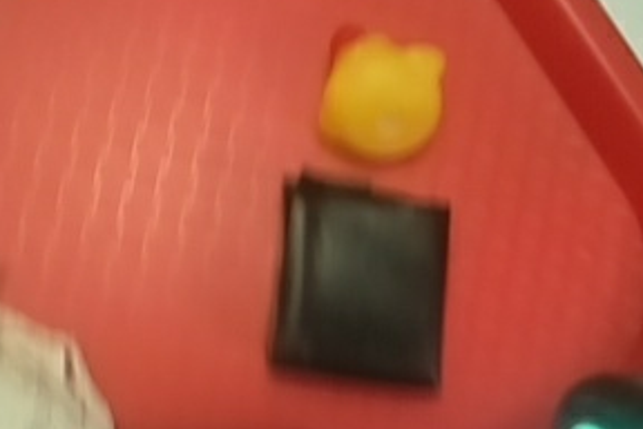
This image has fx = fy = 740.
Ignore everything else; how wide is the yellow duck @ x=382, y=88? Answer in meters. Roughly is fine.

0.03 m

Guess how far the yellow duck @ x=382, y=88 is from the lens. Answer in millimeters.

193 mm

